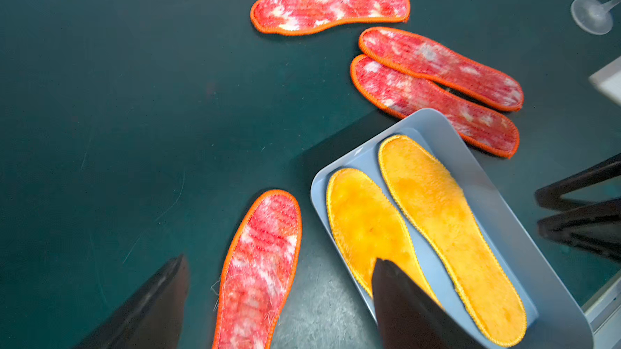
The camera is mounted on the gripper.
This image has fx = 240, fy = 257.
If this photo were rotated 360 degrees, which side would the red-and-white insole @ (405,51) be on, left or right?
1) left 2) right
2
The red-and-white insole @ (405,51) would end up on which side, left or right, if the picture were turned through 360°?
1) right 2) left
1
